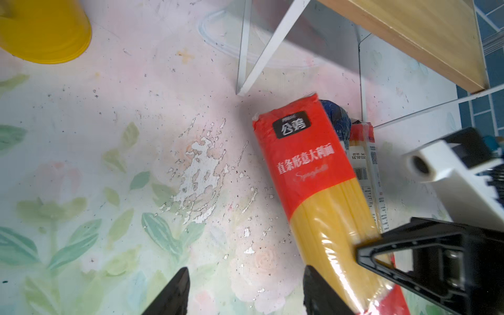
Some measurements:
Direction check: does moving the yellow cup to the yellow pasta package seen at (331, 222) mean going left or right in the image?

right

To head to the yellow cup, should the yellow pasta package move down or up in the image?

up

